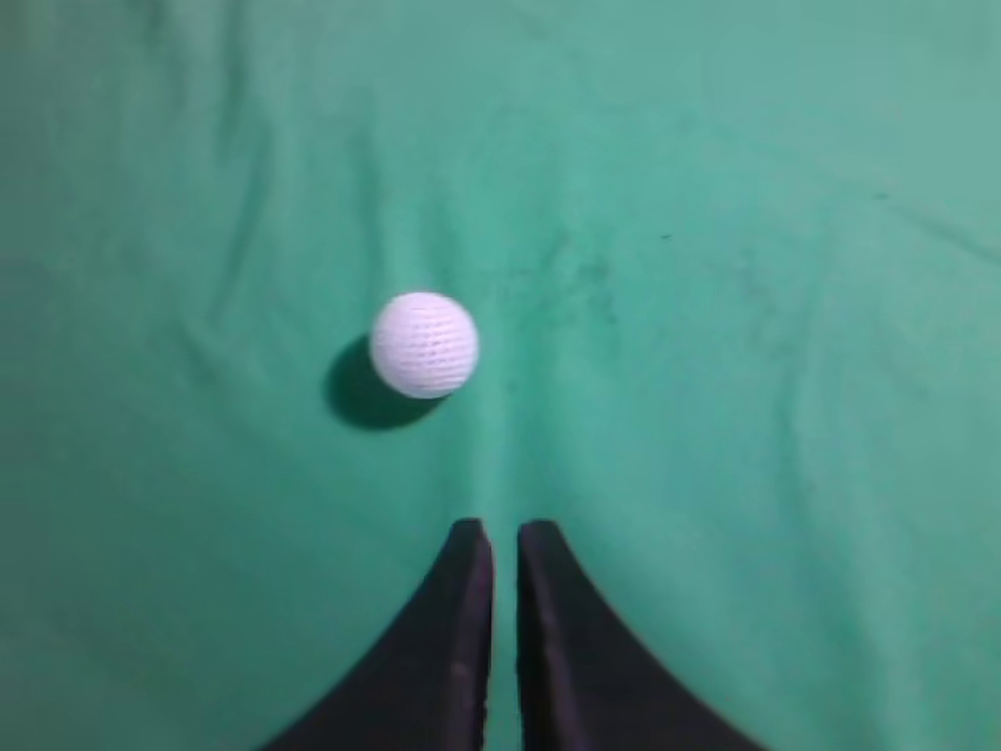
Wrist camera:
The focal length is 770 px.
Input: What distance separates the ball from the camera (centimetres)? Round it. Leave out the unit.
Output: 27
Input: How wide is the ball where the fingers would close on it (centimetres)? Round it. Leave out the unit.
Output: 4
